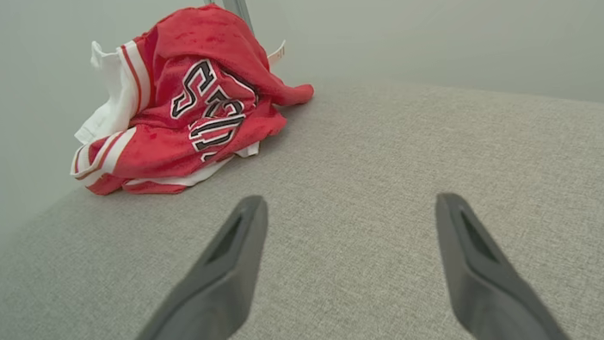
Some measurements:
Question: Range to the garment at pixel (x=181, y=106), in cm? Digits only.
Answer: 40.5

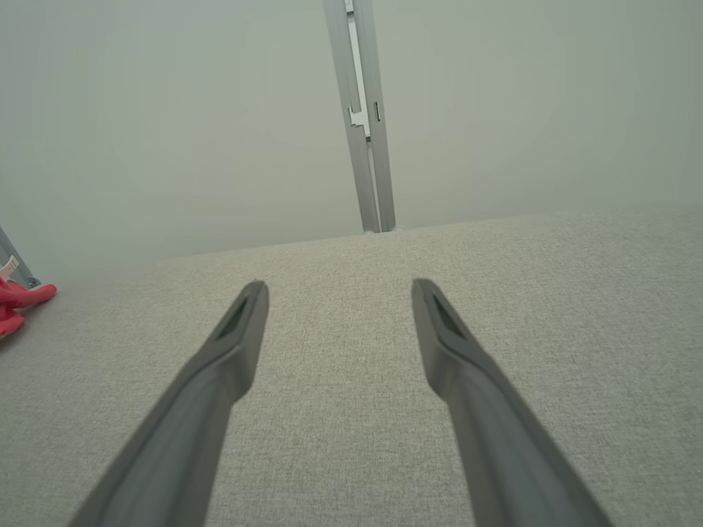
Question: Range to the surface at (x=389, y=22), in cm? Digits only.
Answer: 62.8

